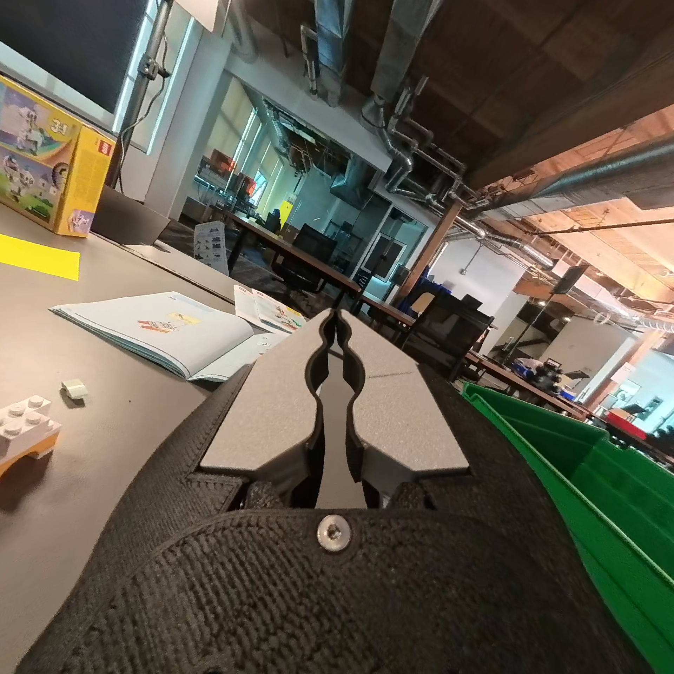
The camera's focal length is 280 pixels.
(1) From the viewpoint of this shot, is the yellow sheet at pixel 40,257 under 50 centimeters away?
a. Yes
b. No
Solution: a. Yes
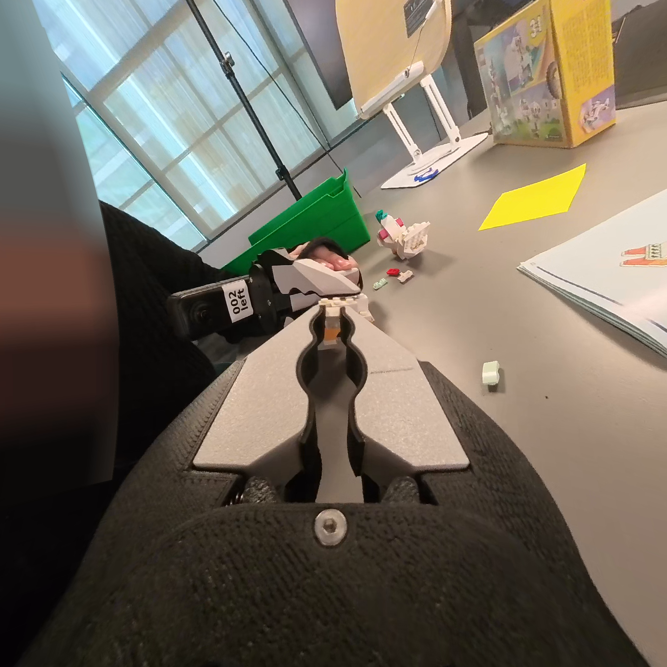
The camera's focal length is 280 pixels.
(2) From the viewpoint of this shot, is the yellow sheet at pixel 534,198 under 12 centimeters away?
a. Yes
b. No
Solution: b. No
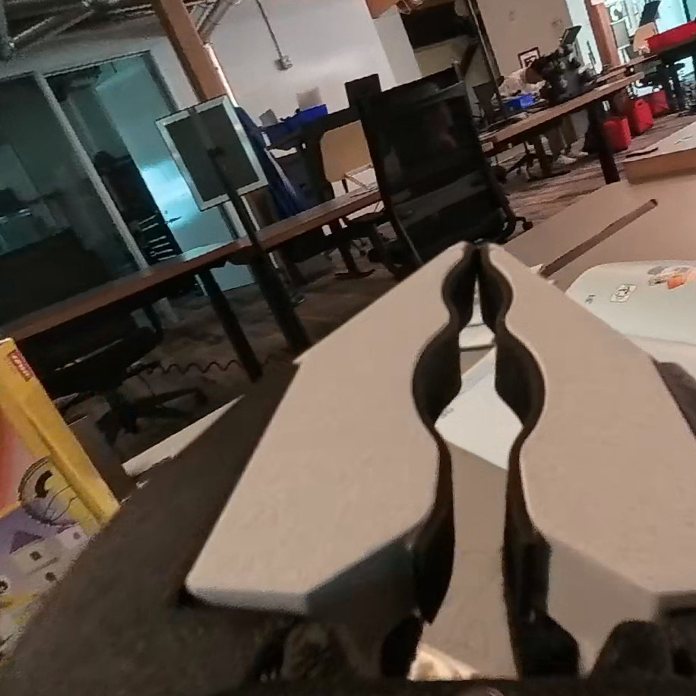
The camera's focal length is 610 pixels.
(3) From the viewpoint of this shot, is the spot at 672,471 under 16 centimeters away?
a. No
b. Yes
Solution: b. Yes
